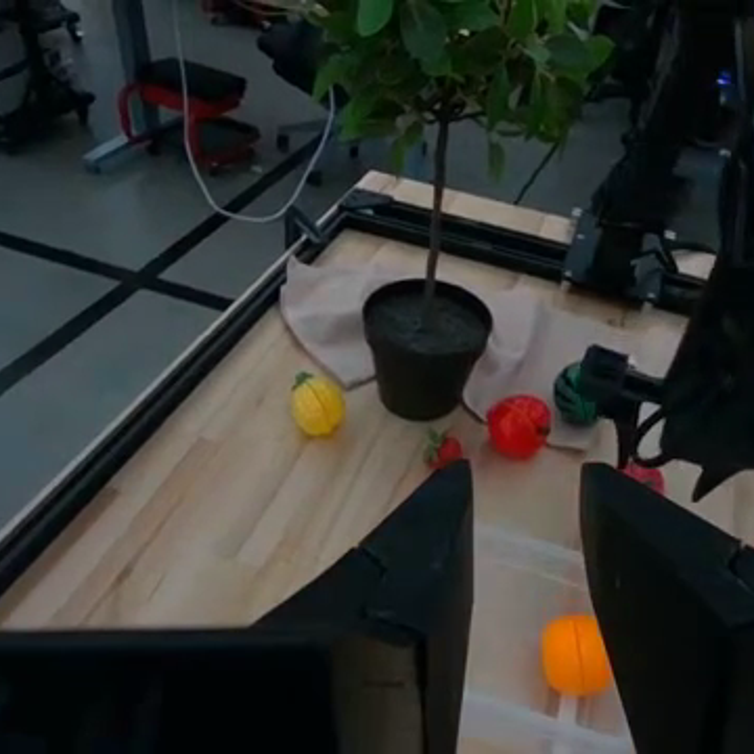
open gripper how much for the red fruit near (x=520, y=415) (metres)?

0.059

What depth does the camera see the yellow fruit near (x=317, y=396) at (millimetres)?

613

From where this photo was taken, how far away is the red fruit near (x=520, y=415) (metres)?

0.616

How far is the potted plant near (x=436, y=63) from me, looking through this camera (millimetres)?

392

